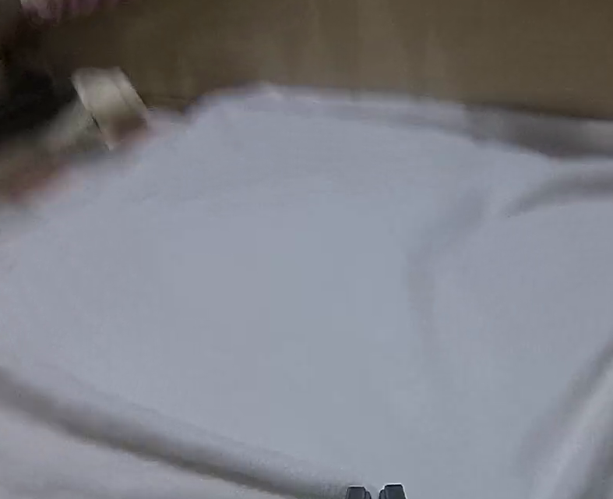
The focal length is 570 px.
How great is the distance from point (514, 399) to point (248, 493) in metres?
0.116

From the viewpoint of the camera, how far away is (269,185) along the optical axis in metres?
0.435

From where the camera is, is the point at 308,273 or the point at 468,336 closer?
the point at 468,336

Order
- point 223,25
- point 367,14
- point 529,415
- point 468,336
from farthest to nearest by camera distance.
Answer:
point 223,25 → point 367,14 → point 468,336 → point 529,415

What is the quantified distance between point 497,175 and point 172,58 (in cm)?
45.7

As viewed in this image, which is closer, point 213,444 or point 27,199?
point 213,444

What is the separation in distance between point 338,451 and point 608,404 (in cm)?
11.6

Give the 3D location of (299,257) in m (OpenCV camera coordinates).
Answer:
(-0.004, 0.005, 0.347)

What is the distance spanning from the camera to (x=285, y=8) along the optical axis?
55.2cm

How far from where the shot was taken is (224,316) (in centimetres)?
31.0

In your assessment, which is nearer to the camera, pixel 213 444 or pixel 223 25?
pixel 213 444

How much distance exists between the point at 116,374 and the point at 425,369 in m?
0.153

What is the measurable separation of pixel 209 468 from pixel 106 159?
1.376 feet

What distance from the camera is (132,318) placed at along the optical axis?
323 millimetres

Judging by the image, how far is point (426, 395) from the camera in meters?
0.241

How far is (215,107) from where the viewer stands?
2.059 ft

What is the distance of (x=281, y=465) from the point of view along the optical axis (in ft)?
0.715

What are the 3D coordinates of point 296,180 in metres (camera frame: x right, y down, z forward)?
(-0.008, -0.051, 0.436)

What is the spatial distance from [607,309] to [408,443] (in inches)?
5.19

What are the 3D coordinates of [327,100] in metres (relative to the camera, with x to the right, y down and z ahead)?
(0.018, -0.146, 0.563)

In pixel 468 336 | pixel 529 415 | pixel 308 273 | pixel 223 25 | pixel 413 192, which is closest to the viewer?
pixel 529 415

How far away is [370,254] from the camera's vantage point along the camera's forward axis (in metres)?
0.339

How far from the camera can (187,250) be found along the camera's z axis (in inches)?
14.82
